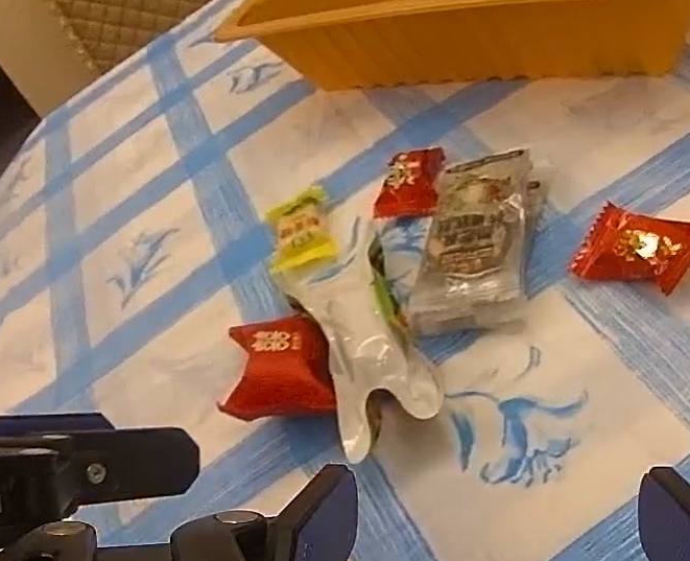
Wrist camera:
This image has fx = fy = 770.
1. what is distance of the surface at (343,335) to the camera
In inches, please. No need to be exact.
Looks like 11 in.
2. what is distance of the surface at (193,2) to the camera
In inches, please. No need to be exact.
Looks like 49 in.
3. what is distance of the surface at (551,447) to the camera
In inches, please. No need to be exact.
Looks like 10 in.
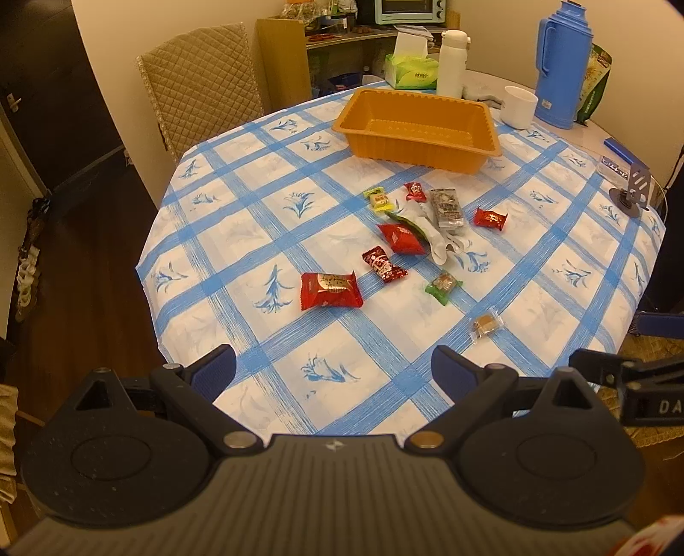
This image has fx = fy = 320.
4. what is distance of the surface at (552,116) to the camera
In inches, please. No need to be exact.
Looks like 24 in.
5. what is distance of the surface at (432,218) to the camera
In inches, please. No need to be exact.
Looks like 17 in.
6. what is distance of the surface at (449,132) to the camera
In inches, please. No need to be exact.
Looks like 23 in.
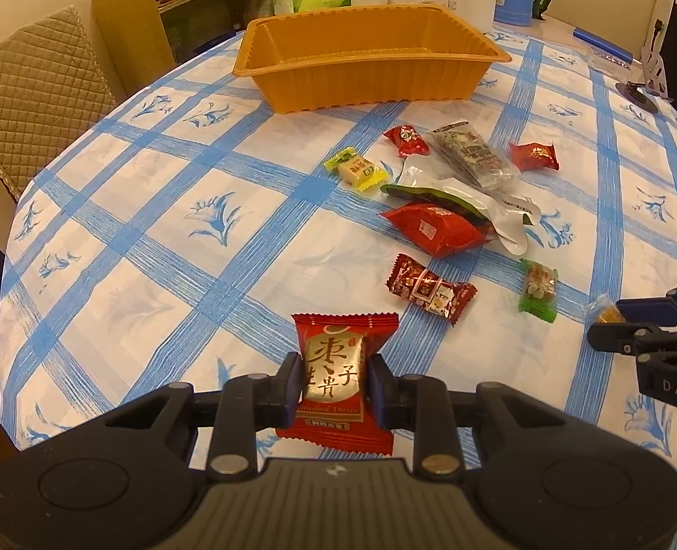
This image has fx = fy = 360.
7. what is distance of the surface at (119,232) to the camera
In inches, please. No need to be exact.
Looks like 11 in.
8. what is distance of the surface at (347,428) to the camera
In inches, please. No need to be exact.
Looks like 5 in.
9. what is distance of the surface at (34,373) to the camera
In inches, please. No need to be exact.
Looks like 8 in.
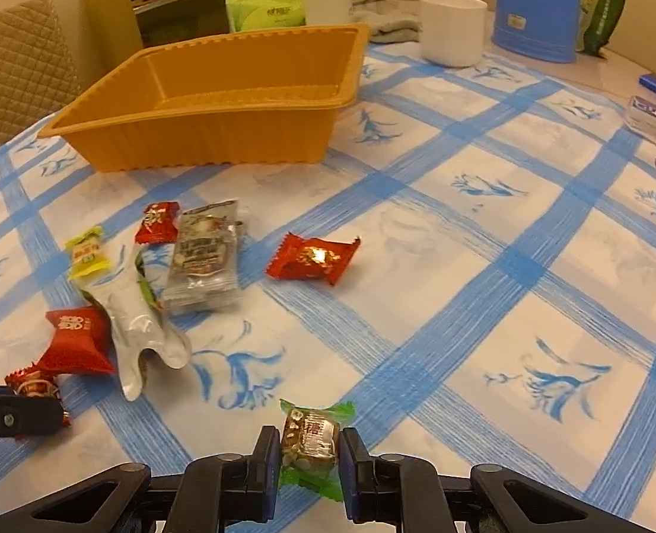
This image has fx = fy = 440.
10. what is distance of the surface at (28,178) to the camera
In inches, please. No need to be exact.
Looks like 16 in.
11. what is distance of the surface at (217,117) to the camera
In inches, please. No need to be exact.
Looks like 12 in.
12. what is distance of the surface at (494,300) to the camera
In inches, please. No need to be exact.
Looks like 9 in.
